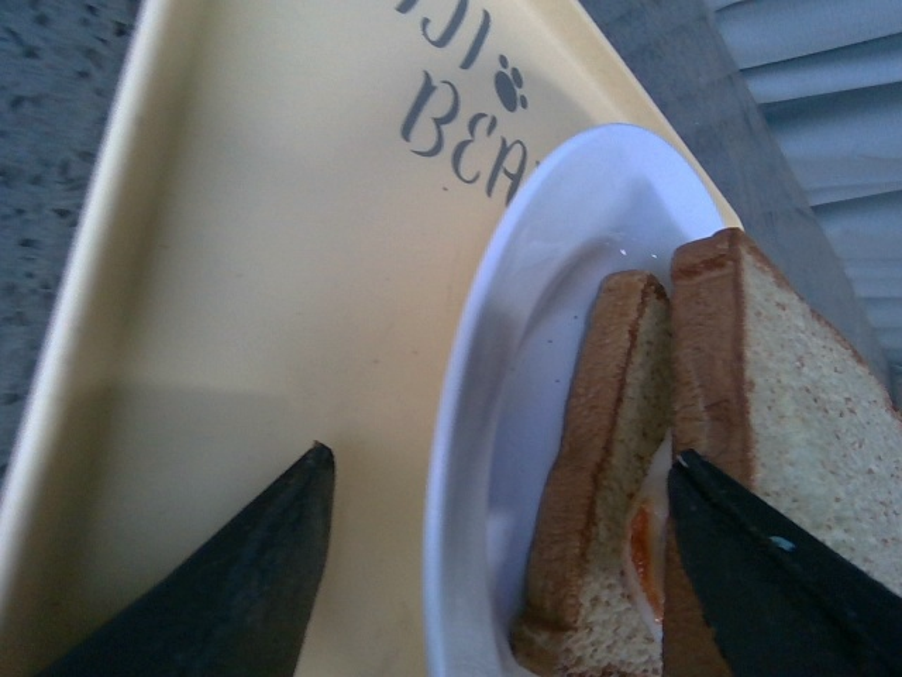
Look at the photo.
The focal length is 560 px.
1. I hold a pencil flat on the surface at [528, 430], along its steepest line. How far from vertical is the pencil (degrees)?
Approx. 86°
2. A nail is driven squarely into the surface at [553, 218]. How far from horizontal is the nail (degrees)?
Approx. 65°
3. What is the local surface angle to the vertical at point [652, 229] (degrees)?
Approx. 58°
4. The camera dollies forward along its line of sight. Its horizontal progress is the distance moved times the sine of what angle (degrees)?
Approx. 48°
